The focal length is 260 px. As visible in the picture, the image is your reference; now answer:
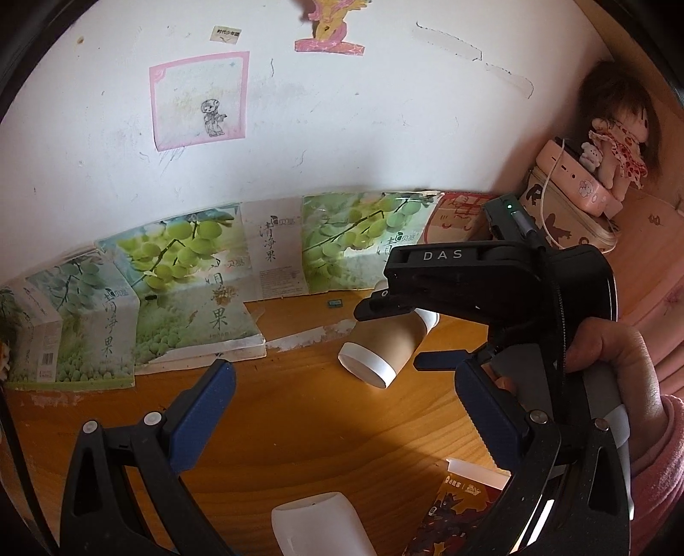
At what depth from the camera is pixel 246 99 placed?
14.0cm

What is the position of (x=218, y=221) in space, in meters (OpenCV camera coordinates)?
(-0.114, -0.059, 0.216)

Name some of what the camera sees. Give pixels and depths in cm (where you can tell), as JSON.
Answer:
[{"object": "doll", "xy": [616, 128]}, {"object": "wooden desk", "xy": [299, 411], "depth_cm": 21.2}, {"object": "printed cup", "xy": [453, 513]}, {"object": "white cup", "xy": [319, 530]}]

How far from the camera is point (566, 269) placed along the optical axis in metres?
0.085

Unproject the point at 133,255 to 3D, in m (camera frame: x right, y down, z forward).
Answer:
(-0.211, -0.030, 0.201)

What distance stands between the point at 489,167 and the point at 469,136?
67 mm

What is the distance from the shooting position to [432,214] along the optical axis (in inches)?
11.95

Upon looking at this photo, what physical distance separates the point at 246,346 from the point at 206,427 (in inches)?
6.52

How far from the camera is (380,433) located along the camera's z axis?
209mm

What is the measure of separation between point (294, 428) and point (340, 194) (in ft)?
0.706

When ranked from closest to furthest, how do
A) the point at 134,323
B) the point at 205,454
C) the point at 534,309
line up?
1. the point at 534,309
2. the point at 205,454
3. the point at 134,323

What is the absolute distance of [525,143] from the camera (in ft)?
0.790

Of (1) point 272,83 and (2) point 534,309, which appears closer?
(2) point 534,309

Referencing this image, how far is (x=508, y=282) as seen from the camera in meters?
0.104

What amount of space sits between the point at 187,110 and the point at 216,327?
20.4 cm

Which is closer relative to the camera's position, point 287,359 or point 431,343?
point 287,359

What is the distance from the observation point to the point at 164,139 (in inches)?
5.39

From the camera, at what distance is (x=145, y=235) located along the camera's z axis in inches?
7.52
